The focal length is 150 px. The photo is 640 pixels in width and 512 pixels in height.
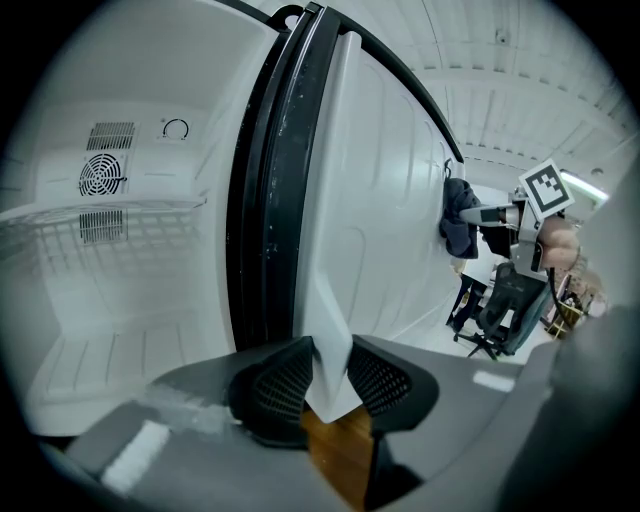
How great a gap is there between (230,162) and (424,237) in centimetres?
22.3

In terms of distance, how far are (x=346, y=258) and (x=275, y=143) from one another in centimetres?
10.2

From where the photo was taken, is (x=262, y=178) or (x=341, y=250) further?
(x=341, y=250)

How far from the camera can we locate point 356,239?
0.136 m

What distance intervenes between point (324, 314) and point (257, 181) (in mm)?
91

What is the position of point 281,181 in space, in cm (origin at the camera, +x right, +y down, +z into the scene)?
(-2.5, -4.5, 7.8)

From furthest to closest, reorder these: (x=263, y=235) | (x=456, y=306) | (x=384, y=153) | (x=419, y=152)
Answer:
(x=456, y=306) > (x=419, y=152) > (x=384, y=153) > (x=263, y=235)

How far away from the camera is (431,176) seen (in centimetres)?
18.5

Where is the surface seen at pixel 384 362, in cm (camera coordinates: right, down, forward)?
(2.8, 4.9, 6.1)

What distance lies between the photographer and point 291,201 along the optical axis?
3.32 inches

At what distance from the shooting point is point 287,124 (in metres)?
0.067

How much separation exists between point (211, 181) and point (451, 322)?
2.358 metres

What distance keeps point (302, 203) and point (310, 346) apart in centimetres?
9.6

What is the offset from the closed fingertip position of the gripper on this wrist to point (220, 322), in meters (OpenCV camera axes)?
(-0.108, 0.006, 0.011)

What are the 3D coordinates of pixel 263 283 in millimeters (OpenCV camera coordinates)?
(-39, 15, 91)

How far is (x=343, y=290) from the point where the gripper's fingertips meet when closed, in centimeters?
3.7

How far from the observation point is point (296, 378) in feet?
0.254

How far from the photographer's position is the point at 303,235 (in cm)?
9.5

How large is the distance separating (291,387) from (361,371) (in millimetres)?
43

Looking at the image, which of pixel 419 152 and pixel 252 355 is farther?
pixel 419 152

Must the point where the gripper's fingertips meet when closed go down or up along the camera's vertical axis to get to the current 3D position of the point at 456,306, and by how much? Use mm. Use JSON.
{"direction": "down", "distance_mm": 551}

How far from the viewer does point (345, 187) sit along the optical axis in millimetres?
125

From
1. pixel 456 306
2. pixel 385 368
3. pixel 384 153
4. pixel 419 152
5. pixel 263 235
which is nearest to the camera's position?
pixel 385 368

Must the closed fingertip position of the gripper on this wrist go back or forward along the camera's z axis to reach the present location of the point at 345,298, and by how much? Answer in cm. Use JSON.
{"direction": "forward", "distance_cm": 2.8}

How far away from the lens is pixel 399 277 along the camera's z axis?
0.164 meters

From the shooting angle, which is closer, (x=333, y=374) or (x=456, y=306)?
(x=333, y=374)

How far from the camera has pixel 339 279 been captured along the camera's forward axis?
131 mm
